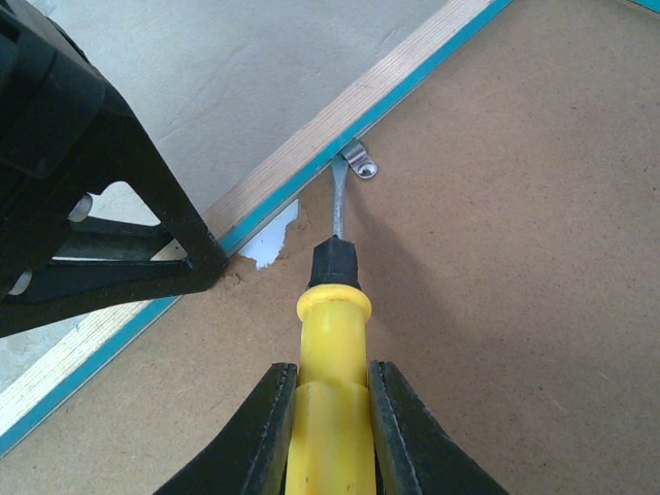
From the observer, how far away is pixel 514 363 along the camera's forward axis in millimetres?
121

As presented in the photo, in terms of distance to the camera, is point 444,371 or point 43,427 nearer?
point 444,371

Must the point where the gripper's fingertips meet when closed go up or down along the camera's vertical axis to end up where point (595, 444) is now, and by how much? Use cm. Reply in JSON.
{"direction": "down", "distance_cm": 2.2}

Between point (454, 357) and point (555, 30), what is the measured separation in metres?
0.14

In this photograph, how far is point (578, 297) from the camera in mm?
124

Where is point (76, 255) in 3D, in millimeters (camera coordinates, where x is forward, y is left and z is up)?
(120, 76, -3)

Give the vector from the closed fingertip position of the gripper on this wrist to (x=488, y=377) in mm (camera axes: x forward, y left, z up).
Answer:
(25, -47, -7)

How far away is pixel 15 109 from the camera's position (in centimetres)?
6.9

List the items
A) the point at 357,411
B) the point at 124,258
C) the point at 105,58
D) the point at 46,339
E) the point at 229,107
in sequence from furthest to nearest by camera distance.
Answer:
the point at 105,58 > the point at 229,107 > the point at 46,339 > the point at 124,258 > the point at 357,411

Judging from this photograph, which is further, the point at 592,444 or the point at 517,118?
the point at 517,118

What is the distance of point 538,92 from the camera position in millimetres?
153

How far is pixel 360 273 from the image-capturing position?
142 millimetres

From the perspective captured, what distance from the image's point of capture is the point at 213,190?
168 mm

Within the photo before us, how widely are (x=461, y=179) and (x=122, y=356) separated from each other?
0.14 meters

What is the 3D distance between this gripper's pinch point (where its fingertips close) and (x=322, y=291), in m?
0.02

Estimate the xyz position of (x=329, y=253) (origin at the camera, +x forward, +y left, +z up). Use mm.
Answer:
(110, 0, -2)

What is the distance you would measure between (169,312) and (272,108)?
0.10m

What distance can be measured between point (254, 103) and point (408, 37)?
73 millimetres

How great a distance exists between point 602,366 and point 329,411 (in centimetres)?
8.7

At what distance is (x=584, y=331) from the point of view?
0.12 metres

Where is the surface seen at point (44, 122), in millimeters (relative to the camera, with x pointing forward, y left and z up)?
(73, 52, 23)

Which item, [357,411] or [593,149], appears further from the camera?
[593,149]

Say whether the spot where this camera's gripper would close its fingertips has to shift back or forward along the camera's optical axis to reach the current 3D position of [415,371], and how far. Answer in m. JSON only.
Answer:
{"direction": "forward", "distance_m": 0.031}

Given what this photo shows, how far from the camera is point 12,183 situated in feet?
0.26

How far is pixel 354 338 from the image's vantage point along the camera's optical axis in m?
0.09

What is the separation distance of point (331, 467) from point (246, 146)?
134 millimetres

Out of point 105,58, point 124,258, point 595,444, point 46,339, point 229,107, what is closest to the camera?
point 595,444
